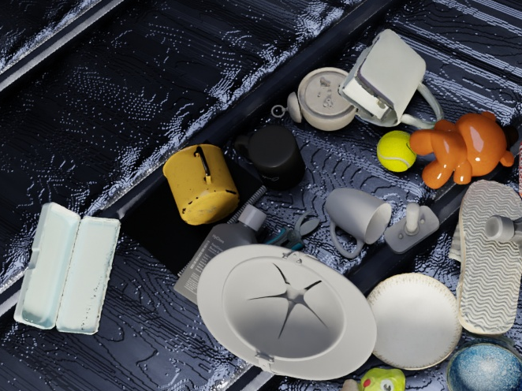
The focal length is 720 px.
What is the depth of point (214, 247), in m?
1.107
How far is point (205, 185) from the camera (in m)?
1.096
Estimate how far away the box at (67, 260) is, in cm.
115.8
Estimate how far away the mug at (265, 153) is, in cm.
118.7
